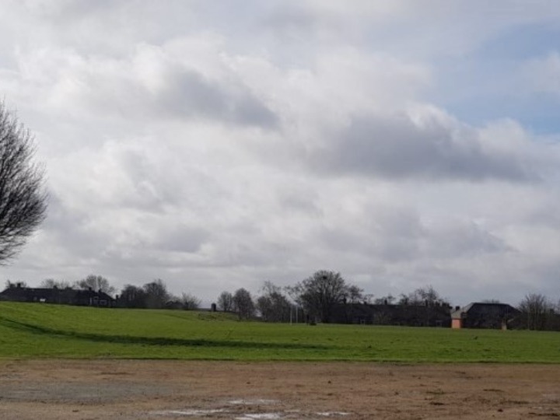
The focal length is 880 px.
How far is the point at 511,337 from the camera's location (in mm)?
72463

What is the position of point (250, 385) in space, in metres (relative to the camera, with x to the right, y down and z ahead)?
(-0.74, 4.33, 21.83)

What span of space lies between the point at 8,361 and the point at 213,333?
32231mm

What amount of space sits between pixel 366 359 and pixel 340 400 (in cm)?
1405

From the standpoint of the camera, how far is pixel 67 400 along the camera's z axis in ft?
59.0

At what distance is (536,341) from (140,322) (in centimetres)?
3554

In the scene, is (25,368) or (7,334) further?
(7,334)

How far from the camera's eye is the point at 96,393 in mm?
19428

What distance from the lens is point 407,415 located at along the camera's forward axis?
53.3 ft

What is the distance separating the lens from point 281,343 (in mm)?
45375

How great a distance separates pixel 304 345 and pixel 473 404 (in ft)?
81.9

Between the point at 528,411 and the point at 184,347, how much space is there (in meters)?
23.5

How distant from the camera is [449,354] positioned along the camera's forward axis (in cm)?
3802

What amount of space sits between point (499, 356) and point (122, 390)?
69.9 feet

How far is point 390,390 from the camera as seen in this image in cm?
2111

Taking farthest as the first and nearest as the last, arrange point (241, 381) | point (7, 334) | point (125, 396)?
point (7, 334) > point (241, 381) > point (125, 396)

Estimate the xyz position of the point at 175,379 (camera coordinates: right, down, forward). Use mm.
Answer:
(-2766, 4474, 23406)

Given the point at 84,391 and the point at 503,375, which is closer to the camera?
the point at 84,391

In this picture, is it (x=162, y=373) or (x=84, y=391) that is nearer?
(x=84, y=391)

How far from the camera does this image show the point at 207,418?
15.6 metres

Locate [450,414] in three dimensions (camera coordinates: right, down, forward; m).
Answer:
(3.20, 3.84, 16.56)

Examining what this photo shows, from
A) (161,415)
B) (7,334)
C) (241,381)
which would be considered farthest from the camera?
(7,334)

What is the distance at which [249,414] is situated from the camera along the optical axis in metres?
16.1
